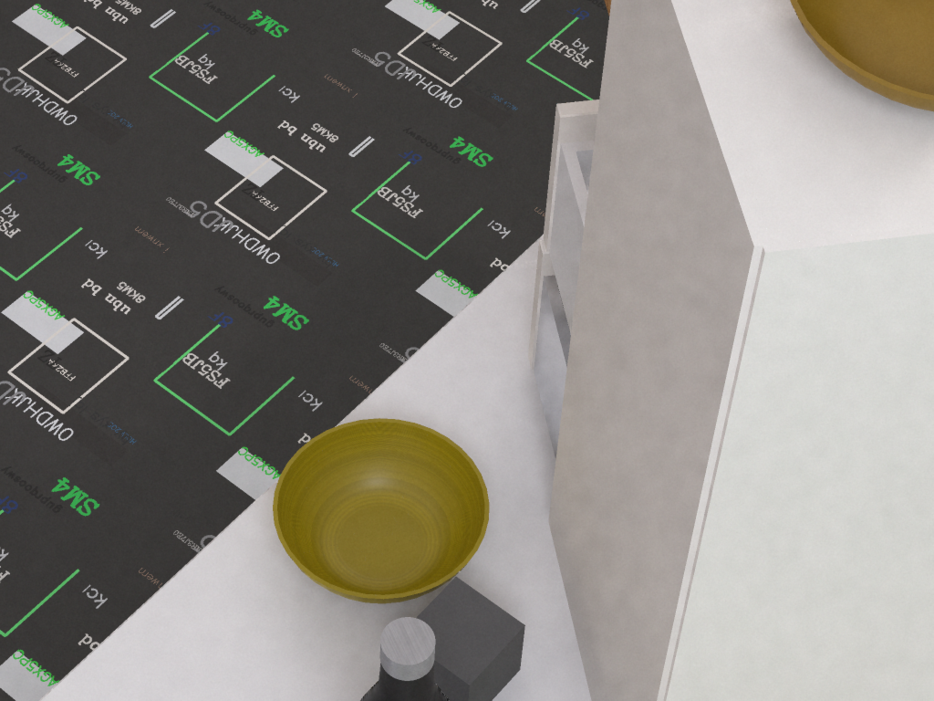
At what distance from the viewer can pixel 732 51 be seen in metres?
1.016

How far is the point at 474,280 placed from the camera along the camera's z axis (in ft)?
8.076

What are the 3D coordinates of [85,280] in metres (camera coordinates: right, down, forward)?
(-0.416, -0.076, 2.441)

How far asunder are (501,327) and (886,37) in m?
0.660

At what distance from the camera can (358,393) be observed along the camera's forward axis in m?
2.361

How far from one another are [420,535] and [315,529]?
7.2cm

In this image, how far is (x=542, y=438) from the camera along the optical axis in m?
1.585

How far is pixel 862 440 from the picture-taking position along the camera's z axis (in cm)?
107.2

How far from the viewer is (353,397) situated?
7.735 feet

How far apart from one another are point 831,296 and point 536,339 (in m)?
0.617

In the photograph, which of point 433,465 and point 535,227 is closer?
point 433,465

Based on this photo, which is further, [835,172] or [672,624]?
[672,624]

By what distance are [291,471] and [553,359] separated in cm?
19.4

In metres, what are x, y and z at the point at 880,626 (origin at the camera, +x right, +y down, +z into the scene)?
(0.226, 0.151, 1.224)

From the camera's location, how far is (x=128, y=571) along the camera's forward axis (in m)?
2.216

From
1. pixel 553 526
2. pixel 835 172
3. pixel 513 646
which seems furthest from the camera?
pixel 553 526

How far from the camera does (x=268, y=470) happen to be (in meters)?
2.296

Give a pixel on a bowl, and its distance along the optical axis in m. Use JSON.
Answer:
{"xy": [380, 509], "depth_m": 1.538}
